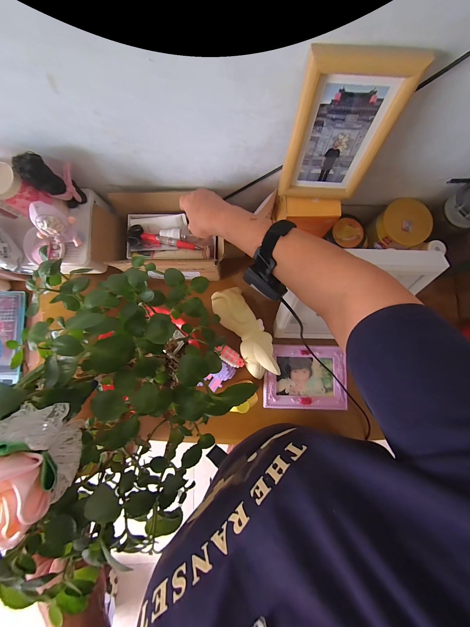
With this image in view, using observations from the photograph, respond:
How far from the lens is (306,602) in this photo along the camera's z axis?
13.5cm

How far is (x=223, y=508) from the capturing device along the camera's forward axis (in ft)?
0.725

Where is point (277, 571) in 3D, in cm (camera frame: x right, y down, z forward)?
(2.9, 17.2, 15.6)

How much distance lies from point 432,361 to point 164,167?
1.503 ft

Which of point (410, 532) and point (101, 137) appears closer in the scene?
point (410, 532)

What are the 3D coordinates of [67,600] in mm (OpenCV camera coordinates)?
(-155, 264, 216)

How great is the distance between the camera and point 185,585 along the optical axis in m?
0.189

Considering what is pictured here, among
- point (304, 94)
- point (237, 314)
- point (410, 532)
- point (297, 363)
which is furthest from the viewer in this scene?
point (297, 363)

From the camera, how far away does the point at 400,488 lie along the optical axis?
0.142 meters

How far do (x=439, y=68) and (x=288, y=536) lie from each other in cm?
47.5

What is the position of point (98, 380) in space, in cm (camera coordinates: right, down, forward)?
(-16.6, 8.1, 28.4)

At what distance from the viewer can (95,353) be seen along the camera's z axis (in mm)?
217

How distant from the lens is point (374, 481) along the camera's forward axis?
15.7 cm

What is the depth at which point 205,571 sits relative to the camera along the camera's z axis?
18.9 centimetres

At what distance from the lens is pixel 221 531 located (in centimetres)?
20.5

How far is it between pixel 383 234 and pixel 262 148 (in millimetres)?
318

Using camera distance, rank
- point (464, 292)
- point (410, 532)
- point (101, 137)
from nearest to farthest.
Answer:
point (410, 532)
point (101, 137)
point (464, 292)

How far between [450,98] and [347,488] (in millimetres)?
455

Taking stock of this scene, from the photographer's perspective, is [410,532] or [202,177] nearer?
[410,532]

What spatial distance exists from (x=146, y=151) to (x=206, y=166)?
3.81 inches

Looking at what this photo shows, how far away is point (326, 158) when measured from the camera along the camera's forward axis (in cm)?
33.6

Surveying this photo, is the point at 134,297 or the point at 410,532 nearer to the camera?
the point at 410,532

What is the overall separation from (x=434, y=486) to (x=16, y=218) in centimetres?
65.1
